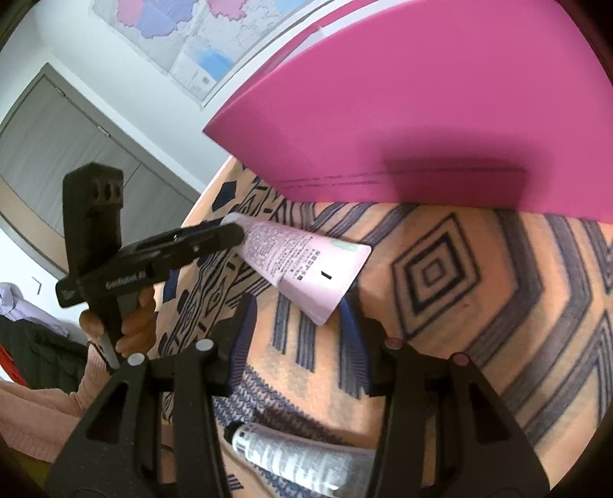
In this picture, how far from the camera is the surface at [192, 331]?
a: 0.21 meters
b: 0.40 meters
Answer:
a: 0.21 meters
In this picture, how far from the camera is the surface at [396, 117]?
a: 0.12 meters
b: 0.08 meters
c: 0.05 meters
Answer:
b: 0.08 meters
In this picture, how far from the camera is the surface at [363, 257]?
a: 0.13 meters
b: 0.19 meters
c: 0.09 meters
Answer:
a: 0.13 meters
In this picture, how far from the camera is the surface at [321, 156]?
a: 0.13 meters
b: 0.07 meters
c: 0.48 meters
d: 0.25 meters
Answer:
a: 0.13 meters
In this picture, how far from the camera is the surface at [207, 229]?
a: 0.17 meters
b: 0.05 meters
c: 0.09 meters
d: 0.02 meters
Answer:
a: 0.17 meters
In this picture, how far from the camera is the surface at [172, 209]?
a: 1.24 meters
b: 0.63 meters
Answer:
a: 1.24 meters
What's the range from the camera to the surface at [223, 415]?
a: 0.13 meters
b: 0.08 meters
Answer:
a: 0.13 meters
